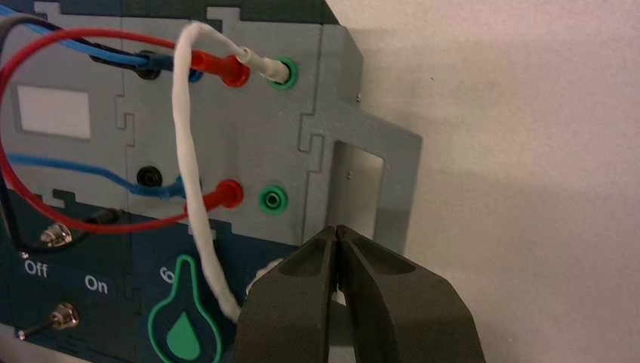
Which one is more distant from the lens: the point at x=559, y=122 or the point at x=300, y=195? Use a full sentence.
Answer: For the point at x=559, y=122 versus the point at x=300, y=195, the deeper object is the point at x=559, y=122.
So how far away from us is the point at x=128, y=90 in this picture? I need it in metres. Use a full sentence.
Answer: From where the picture was taken, the point at x=128, y=90 is about 0.160 meters away.
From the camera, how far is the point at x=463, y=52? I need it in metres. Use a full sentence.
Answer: The distance between the lens and the point at x=463, y=52 is 0.197 meters.
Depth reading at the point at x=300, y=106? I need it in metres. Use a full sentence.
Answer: In this image, the depth of the point at x=300, y=106 is roughly 0.141 meters.
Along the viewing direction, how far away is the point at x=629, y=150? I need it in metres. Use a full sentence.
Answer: The point at x=629, y=150 lies at roughly 0.185 meters from the camera.
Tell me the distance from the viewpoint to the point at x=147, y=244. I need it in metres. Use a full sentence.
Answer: By my estimate, the point at x=147, y=244 is 0.176 meters from the camera.
